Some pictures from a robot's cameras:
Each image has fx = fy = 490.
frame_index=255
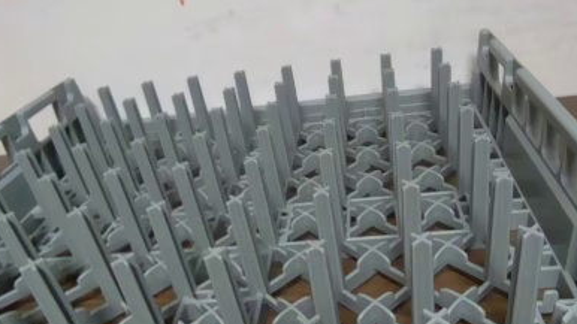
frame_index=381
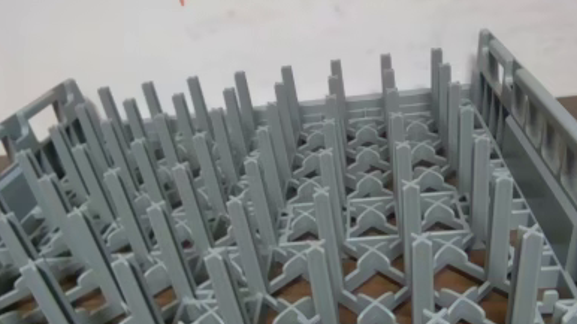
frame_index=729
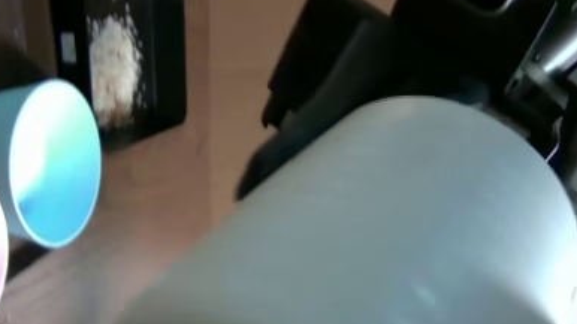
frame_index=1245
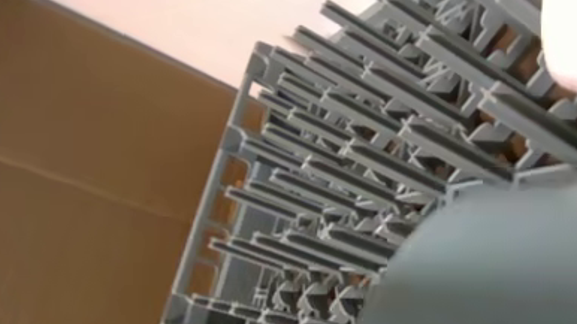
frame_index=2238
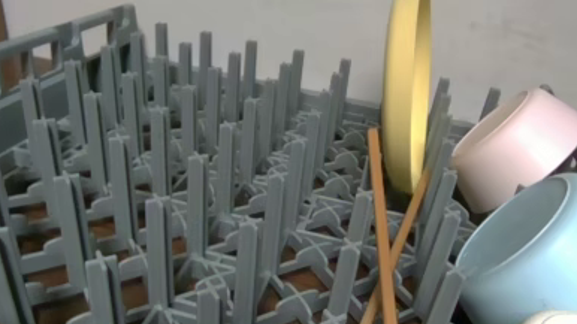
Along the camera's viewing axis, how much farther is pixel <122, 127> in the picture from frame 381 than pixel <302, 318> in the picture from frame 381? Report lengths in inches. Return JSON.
{"value_in": 11.7}
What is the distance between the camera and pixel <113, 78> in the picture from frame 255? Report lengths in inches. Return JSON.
{"value_in": 24.6}
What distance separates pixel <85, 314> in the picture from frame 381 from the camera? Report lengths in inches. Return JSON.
{"value_in": 13.9}
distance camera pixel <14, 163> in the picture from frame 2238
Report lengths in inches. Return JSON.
{"value_in": 16.4}
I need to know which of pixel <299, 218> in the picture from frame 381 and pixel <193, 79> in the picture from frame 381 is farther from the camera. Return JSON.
{"value": "pixel <193, 79> in the picture from frame 381"}
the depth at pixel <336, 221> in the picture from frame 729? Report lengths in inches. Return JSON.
{"value_in": 2.9}
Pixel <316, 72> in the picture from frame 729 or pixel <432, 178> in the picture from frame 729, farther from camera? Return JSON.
{"value": "pixel <316, 72> in the picture from frame 729"}
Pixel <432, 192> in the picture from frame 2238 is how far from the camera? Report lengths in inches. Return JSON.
{"value_in": 15.0}
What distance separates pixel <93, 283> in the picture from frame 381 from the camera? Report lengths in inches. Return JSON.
{"value_in": 15.0}
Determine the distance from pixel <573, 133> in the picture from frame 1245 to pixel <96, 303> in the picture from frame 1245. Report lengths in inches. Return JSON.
{"value_in": 23.7}
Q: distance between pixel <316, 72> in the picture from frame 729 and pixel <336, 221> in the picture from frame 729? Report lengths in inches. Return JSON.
{"value_in": 4.4}
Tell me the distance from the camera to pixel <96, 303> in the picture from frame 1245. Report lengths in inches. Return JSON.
{"value_in": 25.0}
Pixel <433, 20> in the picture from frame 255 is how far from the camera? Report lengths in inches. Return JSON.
{"value_in": 21.7}
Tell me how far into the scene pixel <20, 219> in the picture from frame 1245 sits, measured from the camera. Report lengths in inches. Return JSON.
{"value_in": 24.3}
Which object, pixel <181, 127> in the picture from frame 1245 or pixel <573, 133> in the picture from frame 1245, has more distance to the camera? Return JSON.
{"value": "pixel <181, 127> in the picture from frame 1245"}
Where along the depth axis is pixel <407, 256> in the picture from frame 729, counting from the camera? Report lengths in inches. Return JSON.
{"value_in": 2.8}
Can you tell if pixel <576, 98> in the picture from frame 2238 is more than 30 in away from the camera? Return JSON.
{"value": false}
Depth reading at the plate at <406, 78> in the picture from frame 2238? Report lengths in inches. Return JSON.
{"value_in": 13.1}
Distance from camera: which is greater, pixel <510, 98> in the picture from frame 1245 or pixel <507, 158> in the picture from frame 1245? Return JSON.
{"value": "pixel <507, 158> in the picture from frame 1245"}
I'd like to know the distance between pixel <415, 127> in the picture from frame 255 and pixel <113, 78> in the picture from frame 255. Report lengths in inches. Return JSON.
{"value_in": 14.7}
